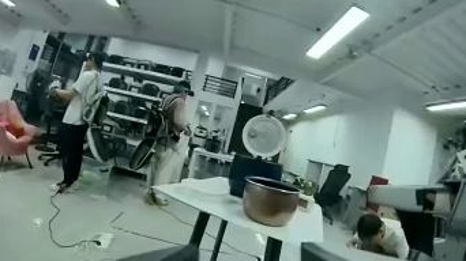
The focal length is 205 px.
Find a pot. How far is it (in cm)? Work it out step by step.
Position in the image: (270, 200)
Edge pixels: (242, 195), (297, 209)
Size in the image = sqrt((297 - 242)^2 + (209 - 195)^2) = 57 px
Actual size: about 20.0 cm
Distance = focal length * actual size / size in the image = 205 * 20.0 / 57 = 71.9 cm
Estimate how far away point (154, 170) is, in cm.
237.9
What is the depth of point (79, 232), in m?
1.304
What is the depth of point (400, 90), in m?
3.434
